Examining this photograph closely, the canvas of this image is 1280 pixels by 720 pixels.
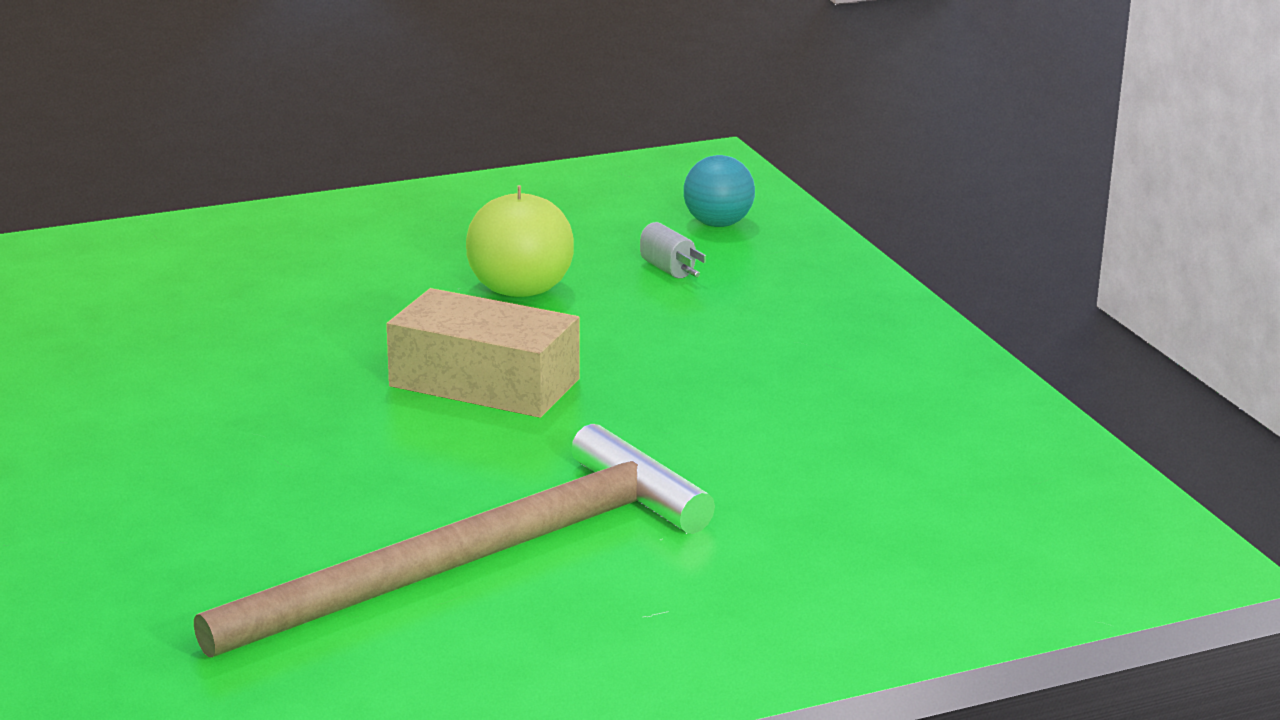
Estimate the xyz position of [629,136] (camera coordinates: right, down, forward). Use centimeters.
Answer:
(-1.8, -38.8, 387.7)

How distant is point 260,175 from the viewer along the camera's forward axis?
3.690m

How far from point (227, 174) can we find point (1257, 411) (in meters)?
1.718

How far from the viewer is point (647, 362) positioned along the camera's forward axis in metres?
1.548

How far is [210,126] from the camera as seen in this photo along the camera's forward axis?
3.896 m

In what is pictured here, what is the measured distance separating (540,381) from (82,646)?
0.366 meters

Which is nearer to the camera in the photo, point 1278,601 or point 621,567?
point 1278,601

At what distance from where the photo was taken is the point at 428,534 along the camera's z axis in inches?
50.56

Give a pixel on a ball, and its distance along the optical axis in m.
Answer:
(719, 191), 1.733 m

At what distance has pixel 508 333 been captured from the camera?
147.4cm

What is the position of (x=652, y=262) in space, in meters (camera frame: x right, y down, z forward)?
(0.009, -0.074, 1.688)

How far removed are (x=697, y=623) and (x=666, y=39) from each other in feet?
10.547

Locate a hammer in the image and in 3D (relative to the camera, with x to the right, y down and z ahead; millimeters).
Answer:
[464, 542], at (-101, 105, 1287)

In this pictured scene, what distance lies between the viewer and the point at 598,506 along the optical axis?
4.400 ft

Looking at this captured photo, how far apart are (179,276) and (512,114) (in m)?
2.334

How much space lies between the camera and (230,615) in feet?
3.960

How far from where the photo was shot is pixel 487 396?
1.480 meters

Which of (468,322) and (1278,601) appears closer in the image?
(1278,601)

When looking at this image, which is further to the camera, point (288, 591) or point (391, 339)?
point (391, 339)
